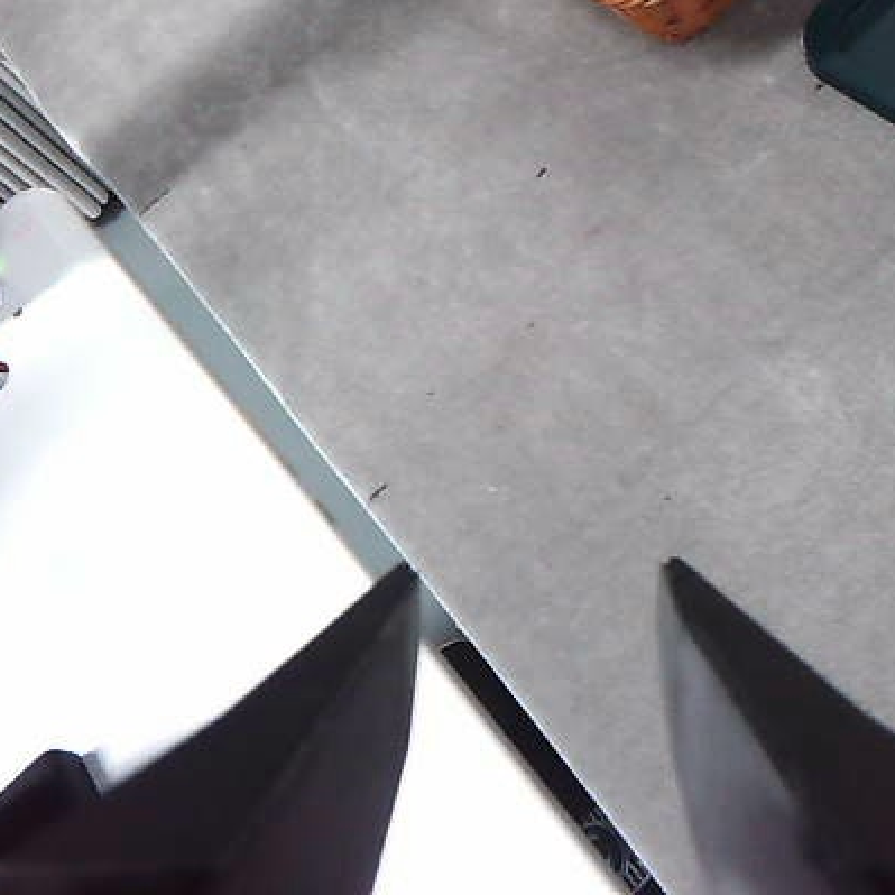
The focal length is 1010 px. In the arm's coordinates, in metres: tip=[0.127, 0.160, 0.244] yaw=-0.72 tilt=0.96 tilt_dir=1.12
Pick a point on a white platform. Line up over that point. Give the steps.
White platform: pixel (48, 561)
Where the gripper would land: (790, 817)
Gap right in the picture ≈ -0.295 m
Gap up in the picture ≈ 0.107 m
Picture right, in the arm's axes = (cos(yaw), sin(yaw)) = (cos(-0.72), sin(-0.72)) = (0.752, -0.659)
Picture up, in the arm's axes = (-sin(yaw), cos(yaw)) = (0.659, 0.752)
Move = gap right × picture right + gap up × picture up = -0.295 × (0.752, -0.659) + 0.107 × (0.659, 0.752) = (-0.151, 0.275) m
New position = tip + move = (0.127, 0.160) + (-0.151, 0.275) = (-0.024, 0.435) m
Distance to move = √((-0.151)² + 0.275²) = 0.314 m
Lined up before the move (within 0.02 m)? 0.314 ≥ 0.02, so no
